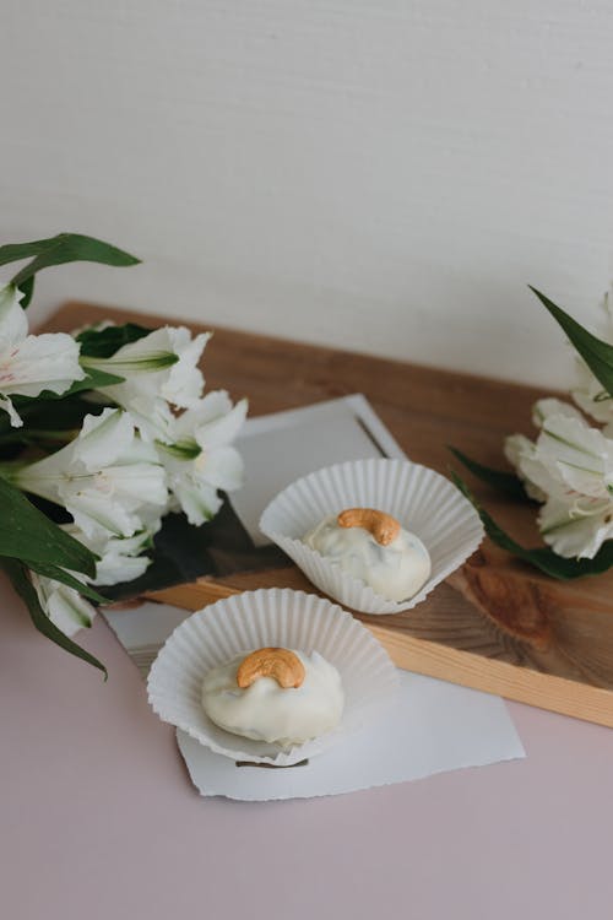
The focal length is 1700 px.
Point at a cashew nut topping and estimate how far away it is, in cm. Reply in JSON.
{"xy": [271, 667], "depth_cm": 52.3}
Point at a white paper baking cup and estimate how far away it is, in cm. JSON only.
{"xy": [262, 632], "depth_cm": 55.9}
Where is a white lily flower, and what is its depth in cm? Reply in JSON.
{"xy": [102, 477], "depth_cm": 54.3}
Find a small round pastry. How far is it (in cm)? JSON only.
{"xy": [275, 696], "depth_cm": 51.9}
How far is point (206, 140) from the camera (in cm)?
68.0
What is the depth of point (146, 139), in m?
0.690
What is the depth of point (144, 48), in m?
0.665
